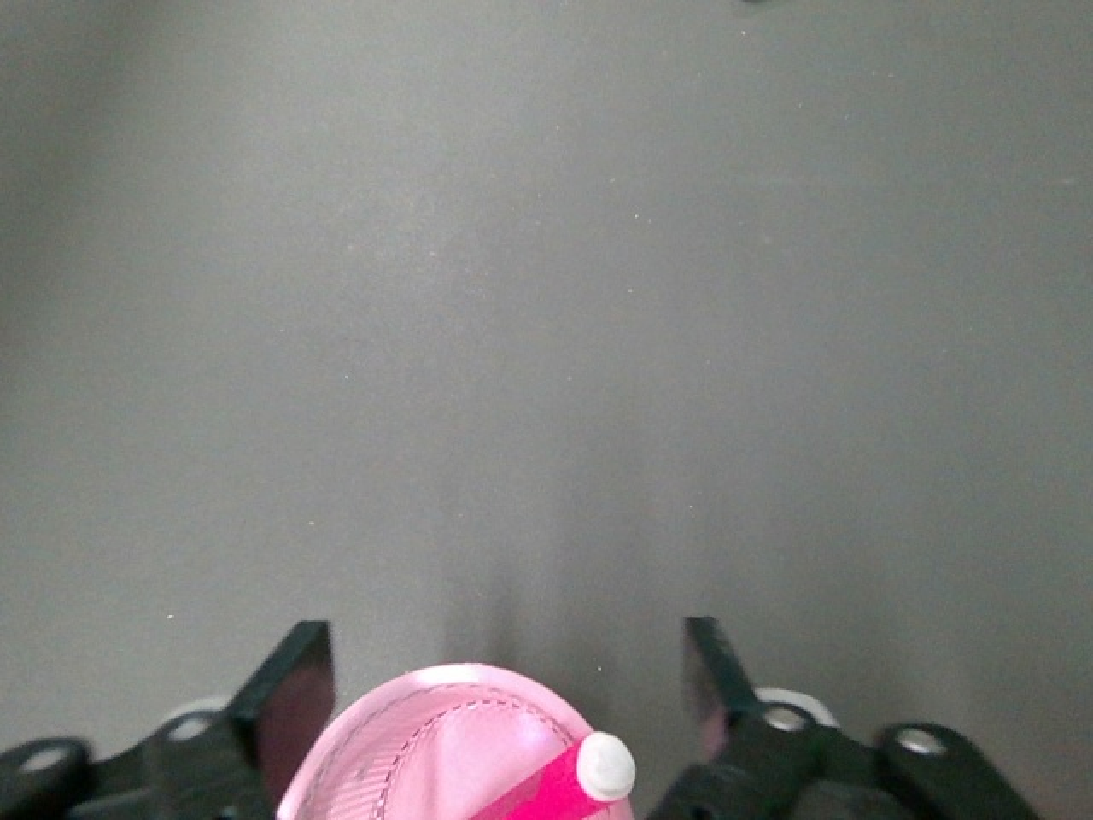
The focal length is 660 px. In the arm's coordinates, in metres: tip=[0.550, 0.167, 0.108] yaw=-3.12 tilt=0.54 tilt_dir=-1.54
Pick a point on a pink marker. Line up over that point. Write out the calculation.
Pink marker: pixel (590, 776)
Going straight down, the gripper lands at: (513, 672)
Gap right in the image ≈ 0.018 m
Gap up in the image ≈ -0.024 m
Image right, in the arm's axes = (cos(yaw), sin(yaw)) = (cos(-3.12), sin(-3.12)) = (-1.000, -0.022)
Image up, in the arm's axes = (-sin(yaw), cos(yaw)) = (0.022, -1.000)
Move = gap right · image right + gap up · image up = 0.018 · (-1.000, -0.022) + (-0.024) · (0.022, -1.000) = (-0.019, 0.024) m
Goal = tip + move = (0.550, 0.167) + (-0.019, 0.024) = (0.531, 0.191) m
Length of the move = √((-0.019)² + 0.024²) = 0.031 m
Lined up before moving (within 0.02 m)? 0.031 ≥ 0.02, so no
